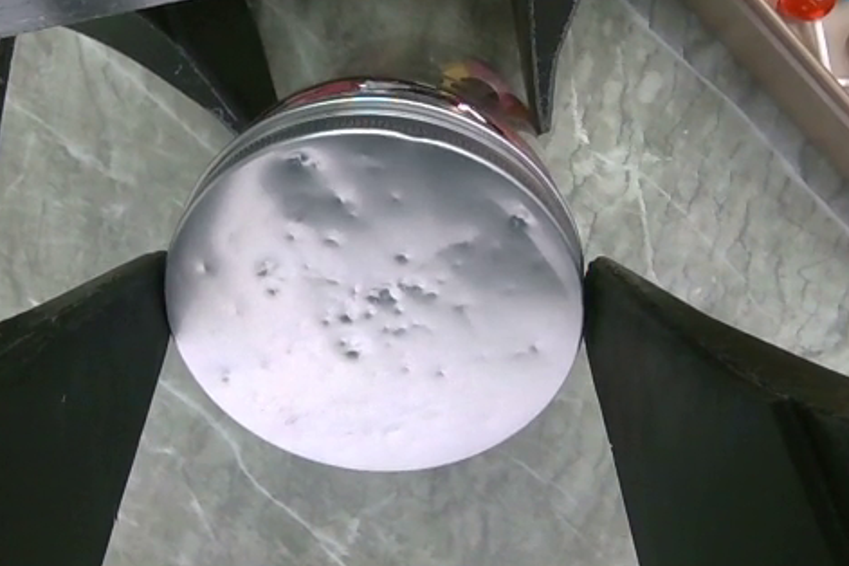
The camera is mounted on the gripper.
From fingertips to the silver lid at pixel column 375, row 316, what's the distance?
14 millimetres
